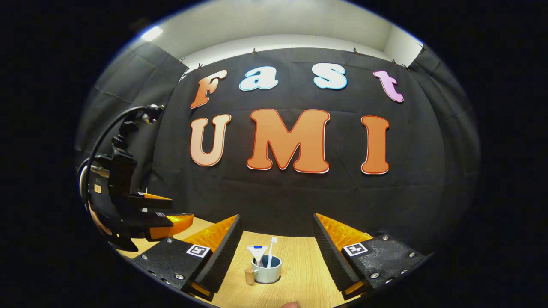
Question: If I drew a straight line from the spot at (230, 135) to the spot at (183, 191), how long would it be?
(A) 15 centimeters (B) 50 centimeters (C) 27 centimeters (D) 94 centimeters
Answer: B

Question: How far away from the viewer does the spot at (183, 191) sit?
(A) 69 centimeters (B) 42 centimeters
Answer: A

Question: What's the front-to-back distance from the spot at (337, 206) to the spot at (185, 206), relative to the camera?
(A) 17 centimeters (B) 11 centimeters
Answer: A

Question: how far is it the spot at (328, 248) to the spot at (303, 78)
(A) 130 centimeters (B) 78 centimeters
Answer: B

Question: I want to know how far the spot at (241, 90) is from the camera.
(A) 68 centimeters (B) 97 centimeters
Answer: A

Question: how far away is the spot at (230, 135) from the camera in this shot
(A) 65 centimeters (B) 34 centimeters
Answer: A

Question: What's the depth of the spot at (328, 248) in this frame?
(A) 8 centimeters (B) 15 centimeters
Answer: A

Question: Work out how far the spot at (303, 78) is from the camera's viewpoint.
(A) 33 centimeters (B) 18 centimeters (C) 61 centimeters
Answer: C

